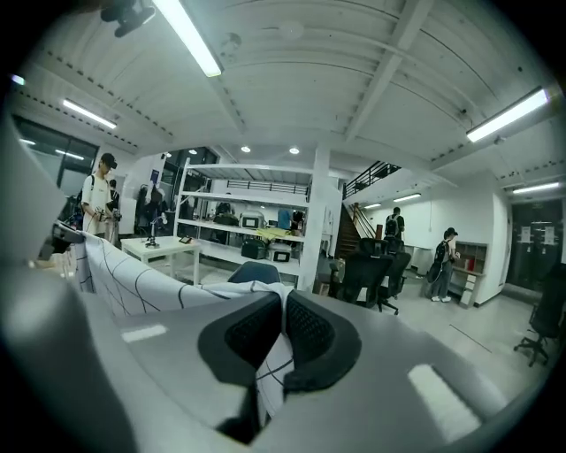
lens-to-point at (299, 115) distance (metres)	1.70
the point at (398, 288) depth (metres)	1.42
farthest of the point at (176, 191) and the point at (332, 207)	point at (176, 191)
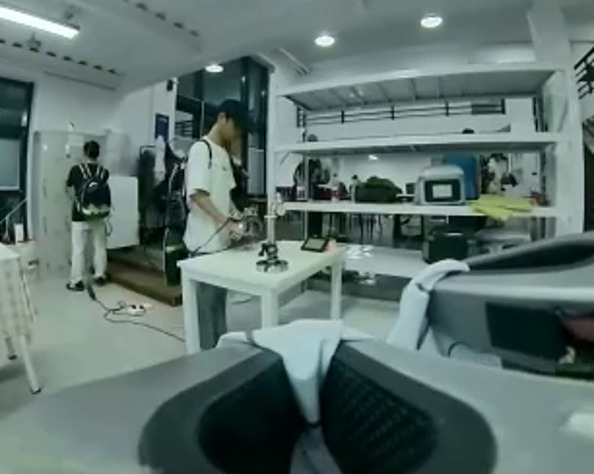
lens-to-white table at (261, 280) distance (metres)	1.18
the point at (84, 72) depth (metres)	3.20
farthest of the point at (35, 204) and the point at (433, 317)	point at (35, 204)
